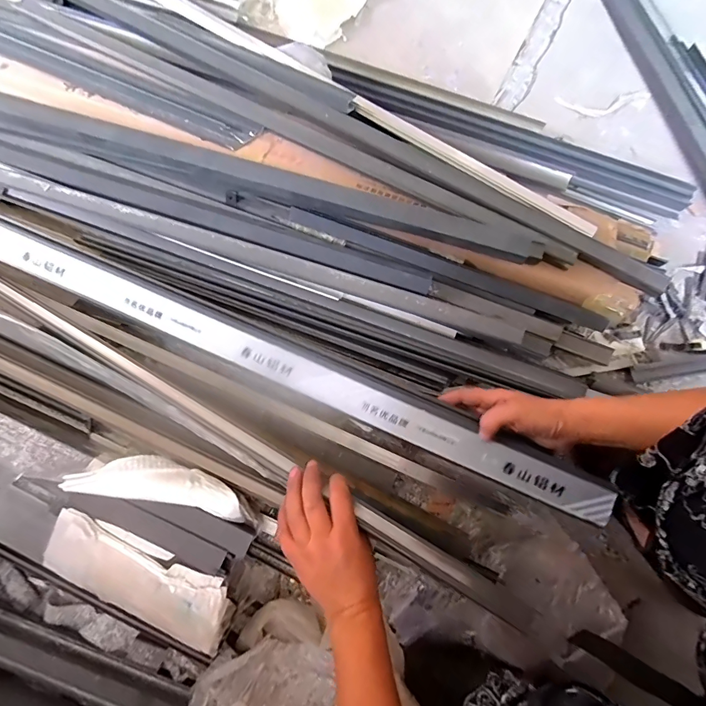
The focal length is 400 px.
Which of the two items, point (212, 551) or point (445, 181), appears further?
point (445, 181)

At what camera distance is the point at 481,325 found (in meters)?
0.53

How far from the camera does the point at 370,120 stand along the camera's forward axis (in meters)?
0.59

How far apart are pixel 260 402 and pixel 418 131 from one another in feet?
1.52

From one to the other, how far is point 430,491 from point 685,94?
2.561 ft

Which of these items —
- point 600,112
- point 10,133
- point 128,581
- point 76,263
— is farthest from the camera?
point 600,112

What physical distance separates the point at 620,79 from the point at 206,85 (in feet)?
2.33

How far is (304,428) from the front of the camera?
551 millimetres

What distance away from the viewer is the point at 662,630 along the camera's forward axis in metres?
0.52

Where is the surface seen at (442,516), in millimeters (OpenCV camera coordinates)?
(121, 222, 547)

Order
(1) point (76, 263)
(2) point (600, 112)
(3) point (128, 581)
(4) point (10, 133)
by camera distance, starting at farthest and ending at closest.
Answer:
(2) point (600, 112) > (4) point (10, 133) > (1) point (76, 263) > (3) point (128, 581)

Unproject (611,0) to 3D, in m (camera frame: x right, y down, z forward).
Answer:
(0.481, -0.656, 0.737)

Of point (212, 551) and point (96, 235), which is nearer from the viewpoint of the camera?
point (212, 551)

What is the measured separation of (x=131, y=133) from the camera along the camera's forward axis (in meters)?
0.53

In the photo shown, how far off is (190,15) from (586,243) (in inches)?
28.26

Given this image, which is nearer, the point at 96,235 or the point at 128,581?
the point at 128,581

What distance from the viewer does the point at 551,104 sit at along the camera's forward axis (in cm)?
69.7

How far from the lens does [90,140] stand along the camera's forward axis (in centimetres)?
55.6

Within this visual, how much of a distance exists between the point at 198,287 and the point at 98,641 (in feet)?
1.52

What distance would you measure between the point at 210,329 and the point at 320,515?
0.27 metres

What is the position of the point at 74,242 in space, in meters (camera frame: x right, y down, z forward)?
(-0.407, -0.161, 0.562)

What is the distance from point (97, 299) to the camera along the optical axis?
51.7cm

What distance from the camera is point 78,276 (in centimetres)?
52.3
